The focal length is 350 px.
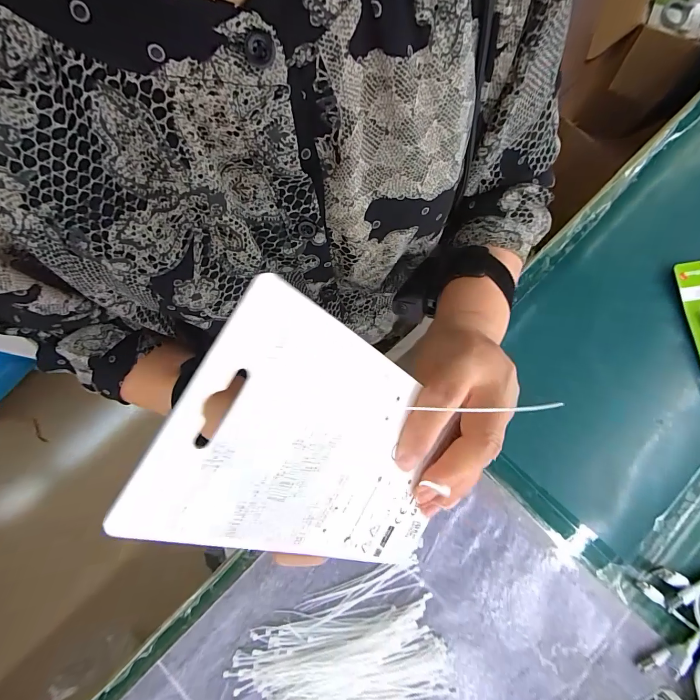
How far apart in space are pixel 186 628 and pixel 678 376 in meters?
0.574

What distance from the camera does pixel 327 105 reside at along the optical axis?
6.54 inches

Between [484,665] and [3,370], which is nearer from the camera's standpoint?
[484,665]

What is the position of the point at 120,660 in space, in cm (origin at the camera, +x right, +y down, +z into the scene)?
(-58.7, 79.5, 88.9)

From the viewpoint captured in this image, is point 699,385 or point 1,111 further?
point 699,385

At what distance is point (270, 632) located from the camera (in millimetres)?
319

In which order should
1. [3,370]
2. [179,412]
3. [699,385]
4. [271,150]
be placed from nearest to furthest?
[179,412], [271,150], [699,385], [3,370]

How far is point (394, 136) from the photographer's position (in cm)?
18.8

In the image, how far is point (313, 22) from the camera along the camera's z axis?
0.144 m

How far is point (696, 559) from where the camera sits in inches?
13.69

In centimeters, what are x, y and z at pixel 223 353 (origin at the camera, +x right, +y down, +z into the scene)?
(-4.4, 0.1, 12.0)

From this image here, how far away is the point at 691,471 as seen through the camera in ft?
1.204

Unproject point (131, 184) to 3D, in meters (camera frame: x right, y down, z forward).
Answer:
(-0.102, -0.077, 0.162)

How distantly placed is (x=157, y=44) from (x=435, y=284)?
11.13 inches

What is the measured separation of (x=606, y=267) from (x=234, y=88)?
18.12 inches

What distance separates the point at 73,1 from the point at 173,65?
0.032 metres

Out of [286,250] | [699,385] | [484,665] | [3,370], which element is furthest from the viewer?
[3,370]

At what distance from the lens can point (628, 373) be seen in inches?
15.55

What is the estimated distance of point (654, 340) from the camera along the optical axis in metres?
0.397

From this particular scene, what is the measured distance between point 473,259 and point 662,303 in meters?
0.255

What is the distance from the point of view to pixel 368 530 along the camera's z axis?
0.193m

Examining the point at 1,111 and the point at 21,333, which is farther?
the point at 21,333
